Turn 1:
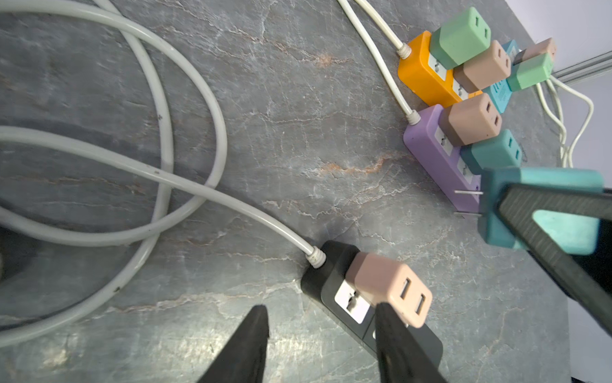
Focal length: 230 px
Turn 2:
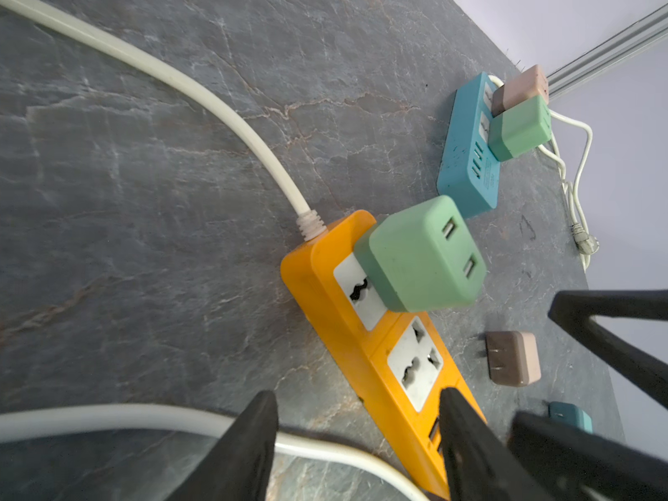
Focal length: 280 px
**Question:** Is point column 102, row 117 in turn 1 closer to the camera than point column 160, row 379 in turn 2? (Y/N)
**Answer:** N

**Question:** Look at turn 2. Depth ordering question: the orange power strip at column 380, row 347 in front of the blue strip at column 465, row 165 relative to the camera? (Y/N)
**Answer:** Y

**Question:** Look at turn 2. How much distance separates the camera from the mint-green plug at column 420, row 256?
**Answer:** 0.111 metres

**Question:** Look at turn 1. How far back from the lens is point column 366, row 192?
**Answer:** 0.237 metres

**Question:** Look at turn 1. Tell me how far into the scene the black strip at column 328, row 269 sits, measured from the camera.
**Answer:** 0.180 metres

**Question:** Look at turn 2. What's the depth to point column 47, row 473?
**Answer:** 0.094 metres

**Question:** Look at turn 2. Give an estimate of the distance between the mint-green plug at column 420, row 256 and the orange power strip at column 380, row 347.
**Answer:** 0.051 metres

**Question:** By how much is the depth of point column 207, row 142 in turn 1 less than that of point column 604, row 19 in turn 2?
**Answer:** 0.275 metres

